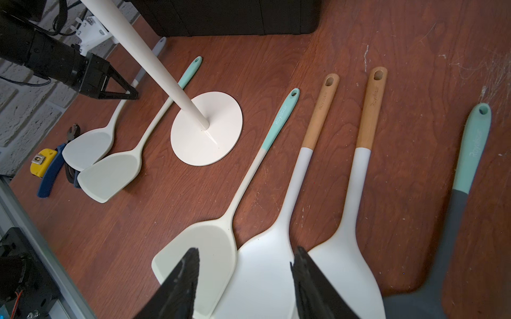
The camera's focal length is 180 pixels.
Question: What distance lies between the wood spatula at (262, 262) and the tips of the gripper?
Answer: 14.5 centimetres

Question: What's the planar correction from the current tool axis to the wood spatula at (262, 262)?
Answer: right by 1.9 centimetres, then down by 11.9 centimetres

